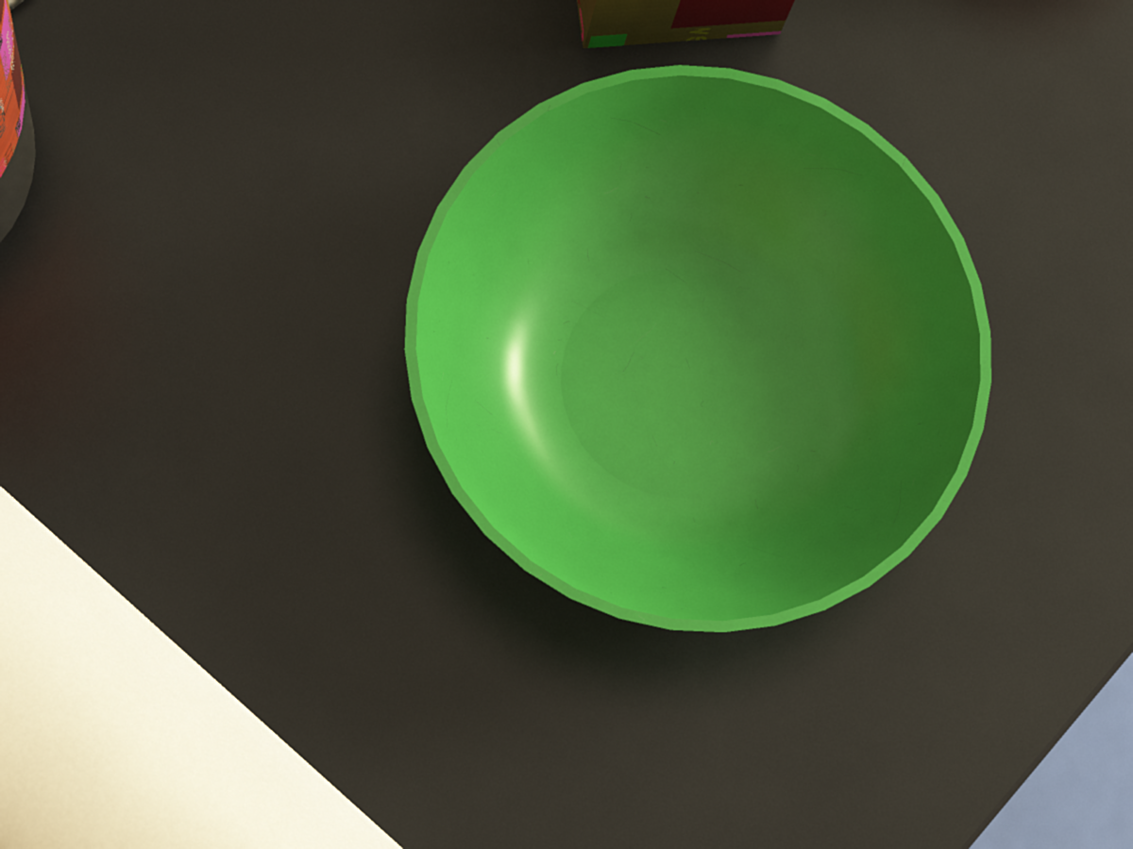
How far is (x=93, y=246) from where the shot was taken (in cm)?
80.7

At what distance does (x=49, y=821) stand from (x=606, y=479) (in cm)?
40.2

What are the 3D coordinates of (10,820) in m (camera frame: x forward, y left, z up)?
(0.408, 0.079, -0.056)

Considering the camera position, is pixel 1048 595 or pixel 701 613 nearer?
pixel 701 613

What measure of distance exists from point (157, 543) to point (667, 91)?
18.8cm

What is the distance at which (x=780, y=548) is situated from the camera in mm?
789

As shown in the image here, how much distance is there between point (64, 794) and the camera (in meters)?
0.41

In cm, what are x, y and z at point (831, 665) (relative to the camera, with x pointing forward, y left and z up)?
(79.7, -7.3, -6.7)

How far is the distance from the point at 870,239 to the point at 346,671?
190 mm

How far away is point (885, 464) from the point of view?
0.79 metres

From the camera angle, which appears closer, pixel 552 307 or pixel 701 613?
pixel 701 613

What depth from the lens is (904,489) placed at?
78.3 cm

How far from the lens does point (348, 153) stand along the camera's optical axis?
0.82 m

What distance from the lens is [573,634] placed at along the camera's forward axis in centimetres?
79.2

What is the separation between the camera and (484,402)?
79.0 centimetres

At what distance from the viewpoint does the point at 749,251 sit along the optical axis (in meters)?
0.82

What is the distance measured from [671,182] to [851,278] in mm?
58

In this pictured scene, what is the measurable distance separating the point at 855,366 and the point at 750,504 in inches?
1.97

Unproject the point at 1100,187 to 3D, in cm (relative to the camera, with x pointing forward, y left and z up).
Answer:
(84.4, -15.7, 7.0)

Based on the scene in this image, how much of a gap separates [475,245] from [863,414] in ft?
0.39
